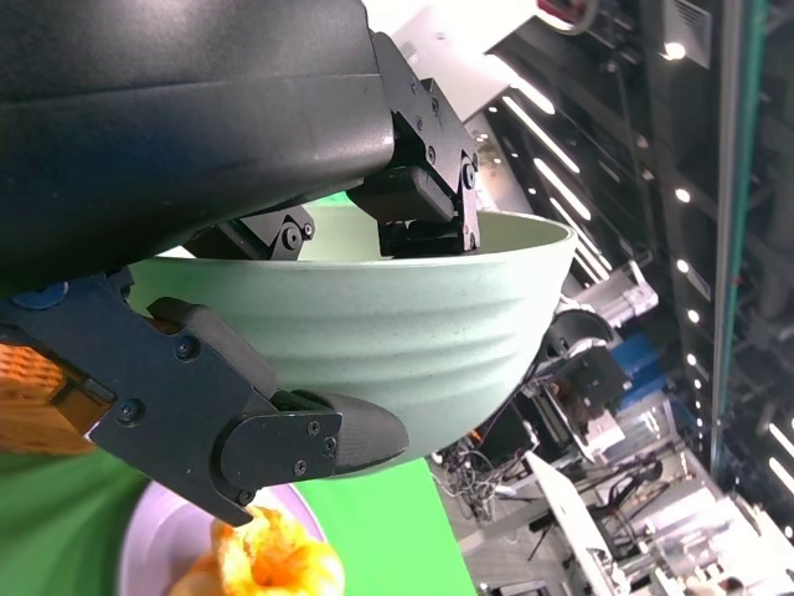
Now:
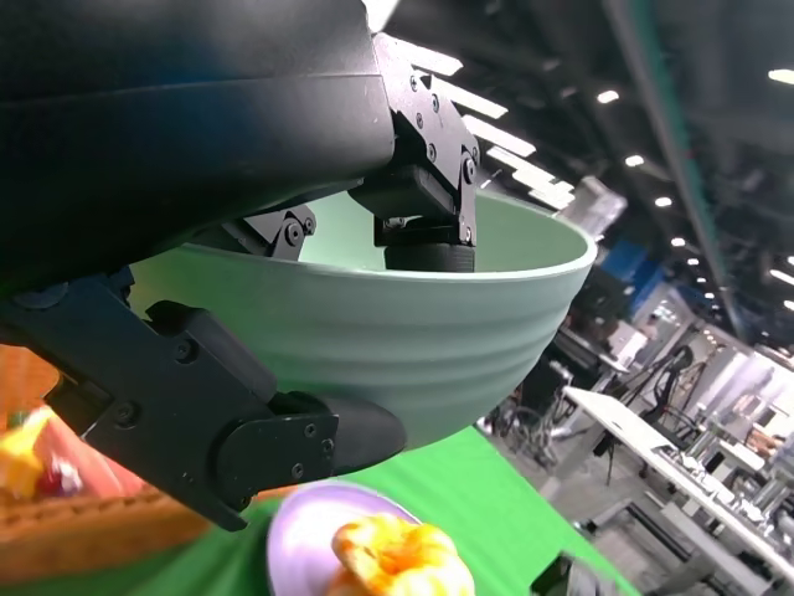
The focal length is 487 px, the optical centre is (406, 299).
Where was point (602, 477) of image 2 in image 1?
[527, 550]
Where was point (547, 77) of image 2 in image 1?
[636, 153]
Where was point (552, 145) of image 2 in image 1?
[610, 220]
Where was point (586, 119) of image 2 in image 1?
[653, 209]
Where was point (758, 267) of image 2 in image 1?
[758, 416]
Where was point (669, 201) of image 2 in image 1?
[698, 318]
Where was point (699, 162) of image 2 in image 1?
[744, 292]
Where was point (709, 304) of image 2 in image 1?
[696, 431]
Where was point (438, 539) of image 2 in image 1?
[328, 565]
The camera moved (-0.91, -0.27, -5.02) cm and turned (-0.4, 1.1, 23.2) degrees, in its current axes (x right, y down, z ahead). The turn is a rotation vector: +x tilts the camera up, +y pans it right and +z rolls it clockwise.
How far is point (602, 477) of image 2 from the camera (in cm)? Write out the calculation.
In image 1: (527, 550)
Lens distortion: small
With the camera's turn undone = (527, 550) rotated by (0.4, -1.1, -23.2) degrees = (604, 479)
Shift in x = 604 − 602 = 2 px, too small to triangulate
Depth ≈ 343.0 cm
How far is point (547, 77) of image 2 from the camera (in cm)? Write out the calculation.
In image 1: (636, 153)
Lens distortion: small
With the camera's turn undone = (636, 153) rotated by (0.4, -1.1, -23.2) degrees = (549, 74)
Shift in y = 74 − 77 = -3 px, too small to triangulate
Depth ≈ 539.7 cm
